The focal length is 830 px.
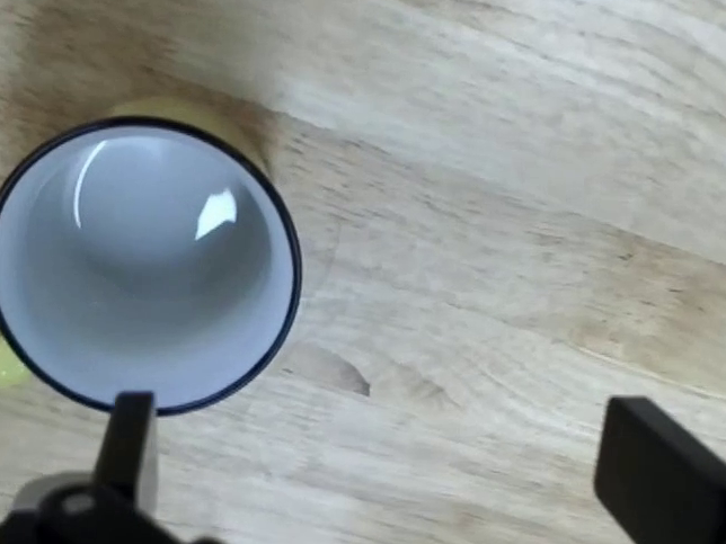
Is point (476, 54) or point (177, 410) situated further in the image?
point (476, 54)

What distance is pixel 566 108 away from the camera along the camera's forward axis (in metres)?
0.334

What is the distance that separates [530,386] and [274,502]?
12.6 cm

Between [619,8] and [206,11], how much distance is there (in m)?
0.149

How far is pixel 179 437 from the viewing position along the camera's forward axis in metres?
0.359

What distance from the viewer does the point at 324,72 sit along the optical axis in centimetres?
31.6

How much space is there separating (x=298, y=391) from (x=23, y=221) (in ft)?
0.490

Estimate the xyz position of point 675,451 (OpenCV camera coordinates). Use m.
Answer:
(0.049, 0.029, 0.142)

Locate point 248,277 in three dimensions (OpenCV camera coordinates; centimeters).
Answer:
(-4.2, 0.2, 30.2)

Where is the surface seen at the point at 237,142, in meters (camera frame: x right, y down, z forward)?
(-0.044, -0.046, 0.291)

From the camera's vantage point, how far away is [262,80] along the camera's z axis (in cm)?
31.3

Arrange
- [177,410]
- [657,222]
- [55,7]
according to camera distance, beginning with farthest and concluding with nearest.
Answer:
[657,222], [55,7], [177,410]

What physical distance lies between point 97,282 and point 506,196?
164 millimetres

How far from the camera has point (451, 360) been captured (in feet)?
1.192

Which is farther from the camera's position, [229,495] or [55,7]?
[229,495]

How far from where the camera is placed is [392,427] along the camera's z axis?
0.371m

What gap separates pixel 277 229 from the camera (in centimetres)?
24.9

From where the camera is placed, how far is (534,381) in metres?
0.372

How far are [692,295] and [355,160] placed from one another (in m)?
0.152

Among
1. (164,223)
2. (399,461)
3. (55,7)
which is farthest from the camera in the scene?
(399,461)

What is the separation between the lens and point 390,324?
354 mm

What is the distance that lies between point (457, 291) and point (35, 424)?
0.192 m

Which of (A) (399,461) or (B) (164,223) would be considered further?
(A) (399,461)
